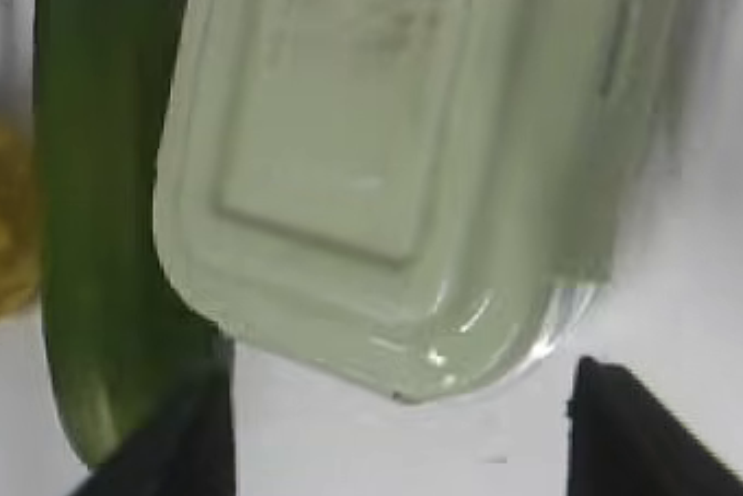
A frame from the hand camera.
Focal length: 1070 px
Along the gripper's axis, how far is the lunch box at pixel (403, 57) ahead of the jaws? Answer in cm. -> ~9.6 cm
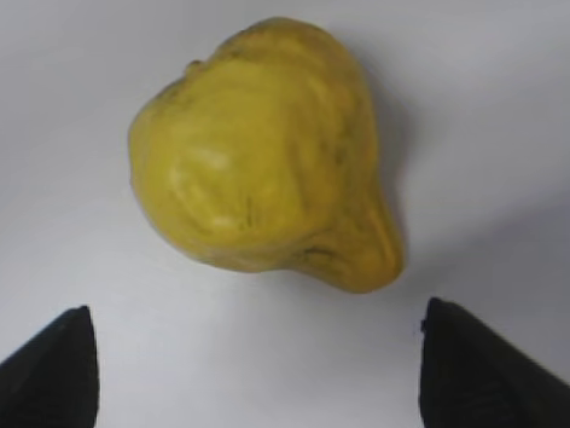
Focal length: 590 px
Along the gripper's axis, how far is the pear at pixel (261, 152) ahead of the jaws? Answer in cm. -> ~2.6 cm
